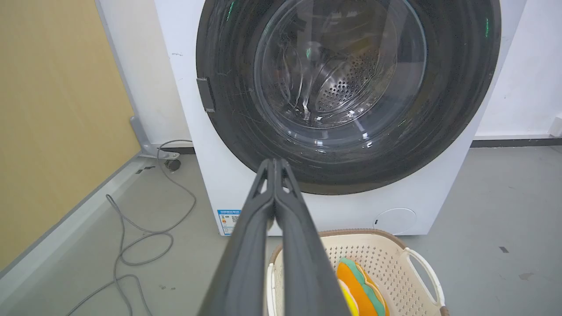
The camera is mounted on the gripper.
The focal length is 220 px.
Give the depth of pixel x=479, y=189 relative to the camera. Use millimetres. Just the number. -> 786
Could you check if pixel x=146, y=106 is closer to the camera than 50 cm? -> no
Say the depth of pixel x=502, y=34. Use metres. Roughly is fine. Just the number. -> 0.34
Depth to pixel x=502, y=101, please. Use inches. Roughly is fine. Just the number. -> 35
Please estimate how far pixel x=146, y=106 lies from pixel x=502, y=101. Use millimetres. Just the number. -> 1634
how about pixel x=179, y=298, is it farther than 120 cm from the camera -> no
